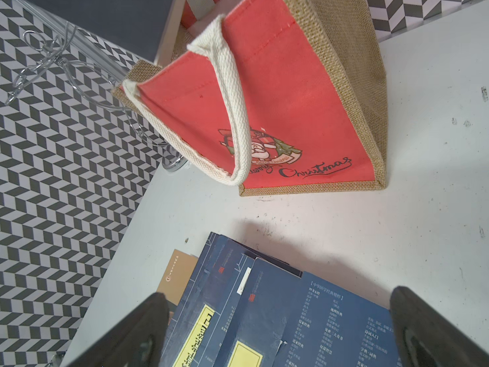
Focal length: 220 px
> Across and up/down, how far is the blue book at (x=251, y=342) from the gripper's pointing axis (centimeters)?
Left: 0.7cm, then down: 15.7cm.
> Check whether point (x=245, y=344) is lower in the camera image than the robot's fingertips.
Yep.
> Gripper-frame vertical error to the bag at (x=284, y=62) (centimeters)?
Up: 8.3cm.
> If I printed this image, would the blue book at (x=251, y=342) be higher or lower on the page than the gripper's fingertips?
Lower.
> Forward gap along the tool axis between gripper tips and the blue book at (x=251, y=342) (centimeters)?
About 6.8cm.
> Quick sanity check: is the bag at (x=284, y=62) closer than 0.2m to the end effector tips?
Yep.
